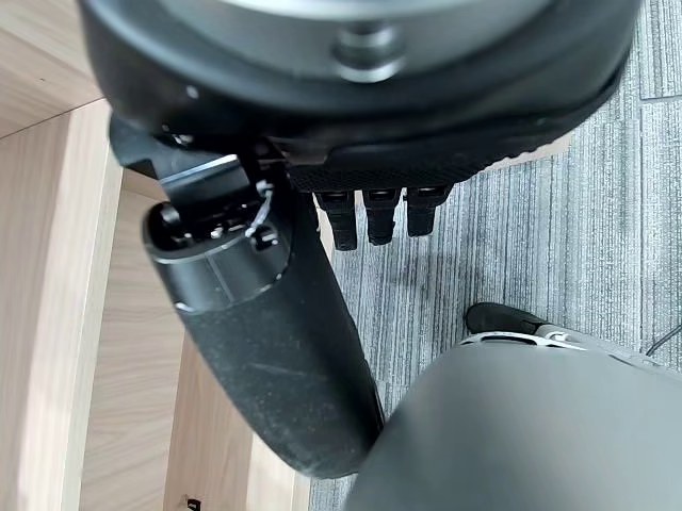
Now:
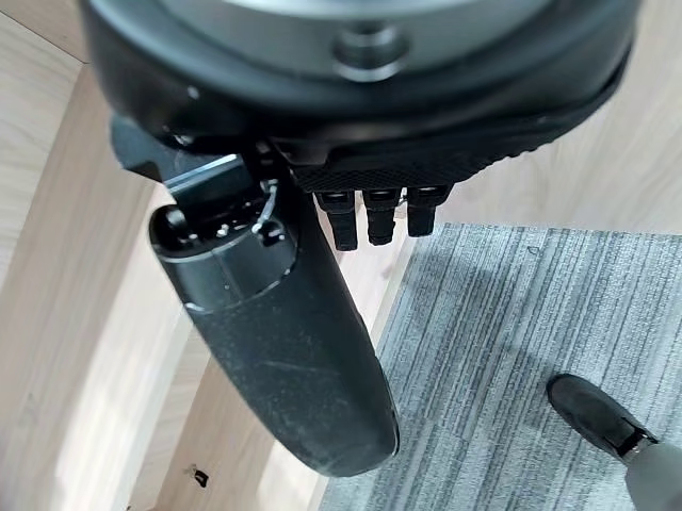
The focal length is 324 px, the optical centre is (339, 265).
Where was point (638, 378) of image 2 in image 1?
[532, 289]
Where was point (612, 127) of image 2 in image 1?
hidden
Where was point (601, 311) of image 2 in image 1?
[489, 243]
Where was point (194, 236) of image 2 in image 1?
on the gripper
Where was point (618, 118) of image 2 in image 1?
hidden
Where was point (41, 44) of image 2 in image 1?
out of view
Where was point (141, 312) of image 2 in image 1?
[59, 322]
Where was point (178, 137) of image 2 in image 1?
on the gripper
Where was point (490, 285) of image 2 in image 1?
[402, 250]
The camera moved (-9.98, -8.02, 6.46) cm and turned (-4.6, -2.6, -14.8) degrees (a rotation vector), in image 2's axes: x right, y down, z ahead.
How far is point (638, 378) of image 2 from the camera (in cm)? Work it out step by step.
Same point in image 1: (532, 289)
Lens distortion: small
With the camera's turn undone = (532, 289) rotated by (4.6, 2.6, 14.8) degrees = (541, 315)
Parallax in x = 541 - 638 = -97 px
Pixels from centre = 541 - 339 = 202 px
Depth = (focal length * move right - pixels from centre * move ahead) / parallax = (324 * (-9.98) - 202 * 6.46) / (-97) = (-3233.52 - 1304.92) / (-97) = -4538.44 / (-97) = 46.8 cm
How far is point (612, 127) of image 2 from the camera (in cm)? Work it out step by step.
Same point in image 1: hidden, so can't triangulate
Depth: about 21.8 cm
